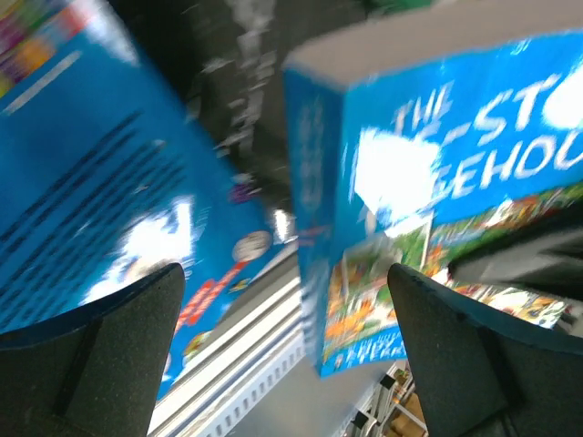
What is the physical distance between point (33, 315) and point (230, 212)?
0.095 m

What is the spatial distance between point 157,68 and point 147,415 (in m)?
0.140

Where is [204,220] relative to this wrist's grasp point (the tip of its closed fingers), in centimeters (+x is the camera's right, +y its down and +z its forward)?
(-4.2, -2.0, 2.9)

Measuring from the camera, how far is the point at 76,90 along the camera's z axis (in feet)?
0.371

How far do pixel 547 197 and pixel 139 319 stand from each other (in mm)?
159

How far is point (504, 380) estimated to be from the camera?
0.227ft

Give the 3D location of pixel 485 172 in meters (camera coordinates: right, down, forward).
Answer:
(0.068, -0.017, 0.124)

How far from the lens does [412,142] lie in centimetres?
10.6

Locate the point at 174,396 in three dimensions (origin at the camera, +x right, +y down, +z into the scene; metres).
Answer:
(-0.086, 0.127, 0.257)

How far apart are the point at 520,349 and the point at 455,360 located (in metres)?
0.028

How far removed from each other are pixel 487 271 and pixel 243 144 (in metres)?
0.148

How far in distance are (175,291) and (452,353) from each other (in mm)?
97

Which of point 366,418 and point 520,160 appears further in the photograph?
point 366,418

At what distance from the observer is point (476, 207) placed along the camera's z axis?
136 millimetres

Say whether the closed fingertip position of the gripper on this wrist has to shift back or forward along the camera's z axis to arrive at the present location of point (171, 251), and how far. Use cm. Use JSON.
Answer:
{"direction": "forward", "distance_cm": 2.5}

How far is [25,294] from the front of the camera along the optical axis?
132mm

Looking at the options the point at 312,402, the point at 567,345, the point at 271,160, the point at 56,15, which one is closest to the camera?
the point at 567,345

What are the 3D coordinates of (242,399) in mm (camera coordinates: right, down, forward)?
(-47, 167, 333)

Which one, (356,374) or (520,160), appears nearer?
(520,160)

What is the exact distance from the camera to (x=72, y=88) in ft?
0.367

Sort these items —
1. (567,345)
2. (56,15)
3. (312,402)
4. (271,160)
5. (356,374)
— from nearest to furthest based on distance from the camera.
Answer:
(567,345) < (56,15) < (271,160) < (312,402) < (356,374)

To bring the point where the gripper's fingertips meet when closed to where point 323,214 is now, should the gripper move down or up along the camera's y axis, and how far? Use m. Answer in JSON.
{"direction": "up", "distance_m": 0.022}

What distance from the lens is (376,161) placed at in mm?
108

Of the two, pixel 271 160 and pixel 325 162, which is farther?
pixel 271 160

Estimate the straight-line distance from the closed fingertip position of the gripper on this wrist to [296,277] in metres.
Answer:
0.183

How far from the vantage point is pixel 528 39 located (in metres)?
0.091

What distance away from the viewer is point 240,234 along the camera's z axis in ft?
0.664
